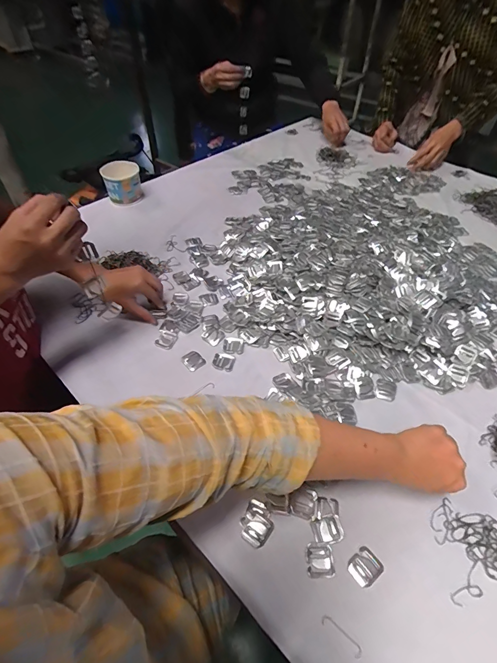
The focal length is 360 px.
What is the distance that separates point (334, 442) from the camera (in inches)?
15.07

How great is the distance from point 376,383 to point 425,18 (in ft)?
3.979

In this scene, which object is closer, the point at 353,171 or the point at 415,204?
the point at 415,204

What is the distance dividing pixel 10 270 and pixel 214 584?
0.500 meters

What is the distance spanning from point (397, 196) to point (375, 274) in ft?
1.466

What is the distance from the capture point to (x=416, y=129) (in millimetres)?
1278

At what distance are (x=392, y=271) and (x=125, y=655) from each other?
63.1 cm

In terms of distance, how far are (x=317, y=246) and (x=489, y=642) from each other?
61.1cm

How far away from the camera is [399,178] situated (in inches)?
39.85

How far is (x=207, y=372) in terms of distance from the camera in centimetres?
59.0

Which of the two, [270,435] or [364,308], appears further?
[364,308]

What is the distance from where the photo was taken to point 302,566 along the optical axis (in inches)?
16.12

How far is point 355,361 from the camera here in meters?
0.593

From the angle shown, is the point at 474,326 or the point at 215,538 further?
the point at 474,326

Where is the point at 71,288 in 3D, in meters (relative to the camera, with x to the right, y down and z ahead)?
(-0.338, -0.083, 0.689)

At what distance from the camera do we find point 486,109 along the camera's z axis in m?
1.083

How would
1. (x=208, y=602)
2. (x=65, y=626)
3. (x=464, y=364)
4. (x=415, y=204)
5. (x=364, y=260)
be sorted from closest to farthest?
(x=65, y=626) < (x=208, y=602) < (x=464, y=364) < (x=364, y=260) < (x=415, y=204)

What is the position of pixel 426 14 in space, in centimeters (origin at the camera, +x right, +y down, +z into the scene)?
(53.9, -96.2, 109.5)

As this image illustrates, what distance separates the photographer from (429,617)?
1.264 ft

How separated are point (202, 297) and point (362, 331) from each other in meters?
0.302

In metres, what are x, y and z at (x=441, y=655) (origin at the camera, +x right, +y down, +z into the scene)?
(0.196, 0.328, 0.366)

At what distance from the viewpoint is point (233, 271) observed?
0.742 meters

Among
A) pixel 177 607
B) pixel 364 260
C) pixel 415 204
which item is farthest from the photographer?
pixel 415 204
